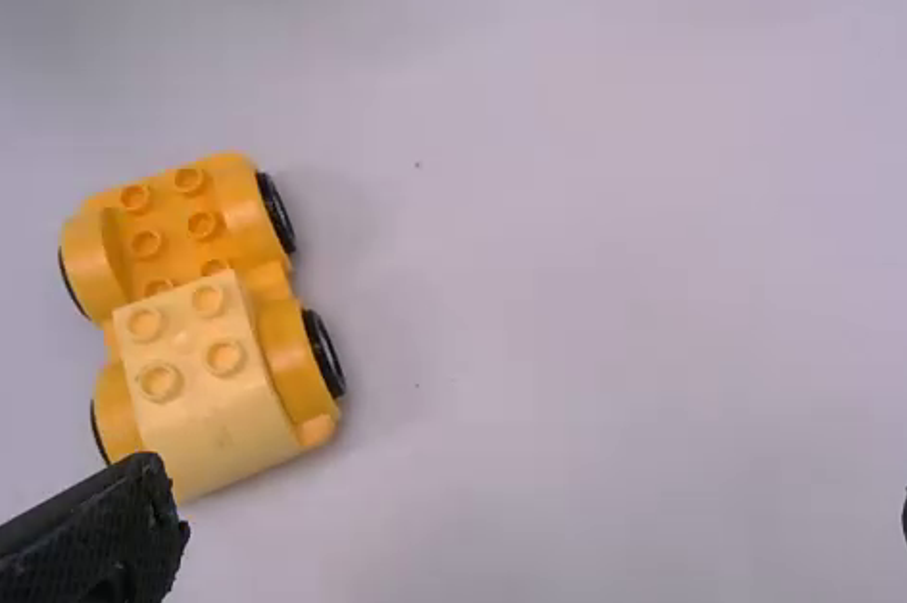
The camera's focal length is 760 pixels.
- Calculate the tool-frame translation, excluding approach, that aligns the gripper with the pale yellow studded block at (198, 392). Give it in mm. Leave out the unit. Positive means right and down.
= (-84, 47)
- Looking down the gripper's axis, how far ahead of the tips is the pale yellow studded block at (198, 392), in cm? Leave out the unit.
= 7.7
